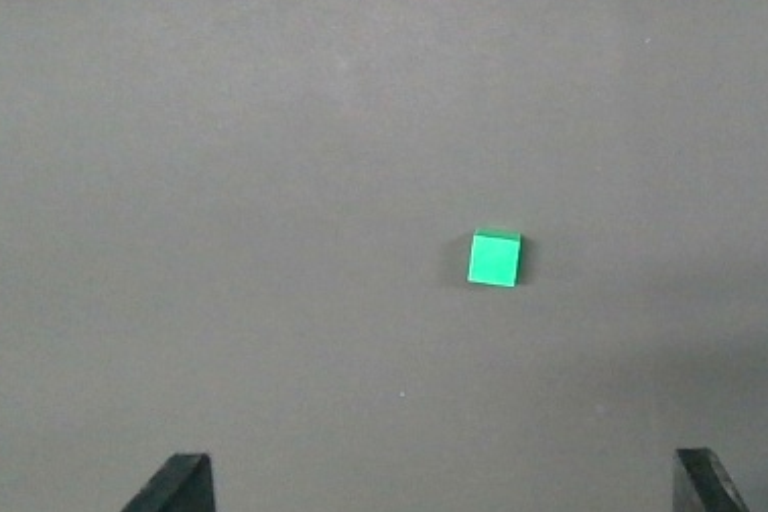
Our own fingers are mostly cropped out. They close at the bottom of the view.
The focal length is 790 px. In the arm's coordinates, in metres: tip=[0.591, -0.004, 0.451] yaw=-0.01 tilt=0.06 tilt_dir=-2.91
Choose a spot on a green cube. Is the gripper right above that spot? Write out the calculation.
Green cube: at (496, 248)
Spot straight below the gripper: (518, 225)
Offset right in the picture: about -0.017 m
Offset up in the picture: about -0.016 m
Picture right, in the arm's axes = (cos(yaw), sin(yaw)) = (cos(-0.01), sin(-0.01)) = (1.000, -0.010)
Picture up, in the arm's axes = (-sin(yaw), cos(yaw)) = (0.010, 1.000)
Move = offset right * picture right + offset up * picture up = -0.017 * (1.000, -0.010) + (-0.016) * (0.010, 1.000) = (-0.017, -0.016) m
Target = tip + move = (0.591, -0.004) + (-0.017, -0.016) = (0.574, -0.020) m
Length of the move = sqrt((-0.017)^2 + (-0.016)^2) = 0.023 m
Lined up (within 0.02 m)? 0.023 >= 0.02, so no
